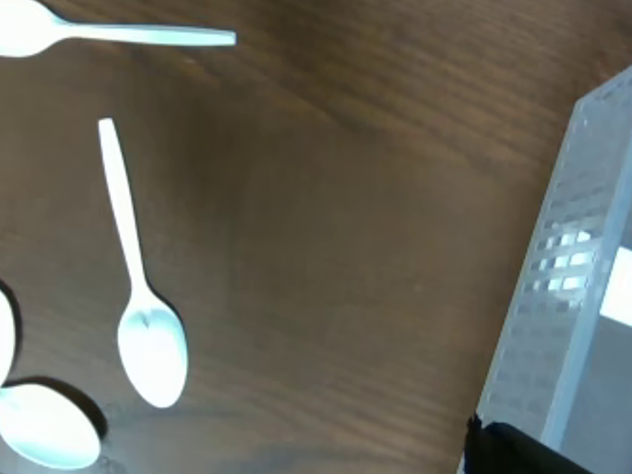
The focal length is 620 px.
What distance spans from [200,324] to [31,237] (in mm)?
109

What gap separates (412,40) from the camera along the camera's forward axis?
0.409 m

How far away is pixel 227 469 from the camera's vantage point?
345 millimetres

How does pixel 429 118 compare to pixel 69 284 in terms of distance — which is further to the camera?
pixel 429 118

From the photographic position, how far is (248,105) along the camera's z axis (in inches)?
14.78

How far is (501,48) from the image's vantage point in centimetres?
42.4

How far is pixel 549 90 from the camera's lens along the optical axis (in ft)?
1.407

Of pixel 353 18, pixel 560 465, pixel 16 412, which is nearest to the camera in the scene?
pixel 560 465

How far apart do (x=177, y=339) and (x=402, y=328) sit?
0.439ft

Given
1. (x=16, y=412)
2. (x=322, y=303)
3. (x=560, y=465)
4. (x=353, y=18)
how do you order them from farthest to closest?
(x=353, y=18) > (x=322, y=303) > (x=16, y=412) > (x=560, y=465)

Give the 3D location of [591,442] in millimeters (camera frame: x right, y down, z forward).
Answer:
(162, 124, 403)

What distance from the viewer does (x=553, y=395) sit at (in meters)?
0.309

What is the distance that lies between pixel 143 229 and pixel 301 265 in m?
0.096

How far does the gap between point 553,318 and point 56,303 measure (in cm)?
26.7

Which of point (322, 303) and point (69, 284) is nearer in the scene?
point (69, 284)

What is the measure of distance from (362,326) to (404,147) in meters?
0.114

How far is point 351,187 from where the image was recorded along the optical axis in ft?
1.265

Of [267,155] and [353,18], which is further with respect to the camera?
[353,18]

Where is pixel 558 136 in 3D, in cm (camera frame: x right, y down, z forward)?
(15.2, -6.5, 42.6)

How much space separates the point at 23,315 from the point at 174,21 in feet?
0.647

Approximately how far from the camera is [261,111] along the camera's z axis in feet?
1.238

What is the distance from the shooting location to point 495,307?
0.400 meters

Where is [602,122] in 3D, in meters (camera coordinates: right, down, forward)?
(0.162, -0.066, 0.386)
